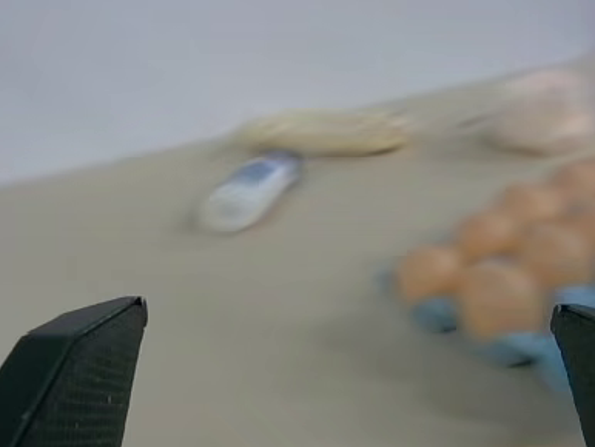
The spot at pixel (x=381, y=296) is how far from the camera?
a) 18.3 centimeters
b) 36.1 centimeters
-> b
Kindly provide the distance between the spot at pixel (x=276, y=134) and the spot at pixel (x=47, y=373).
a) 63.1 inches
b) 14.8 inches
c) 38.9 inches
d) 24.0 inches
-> d
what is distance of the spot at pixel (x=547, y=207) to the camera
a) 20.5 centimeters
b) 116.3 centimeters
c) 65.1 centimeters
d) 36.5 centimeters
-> d
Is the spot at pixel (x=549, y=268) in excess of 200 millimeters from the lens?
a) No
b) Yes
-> b
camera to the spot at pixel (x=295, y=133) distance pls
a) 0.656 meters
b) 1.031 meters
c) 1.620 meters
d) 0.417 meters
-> a
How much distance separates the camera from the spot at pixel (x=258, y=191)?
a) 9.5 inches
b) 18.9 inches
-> b
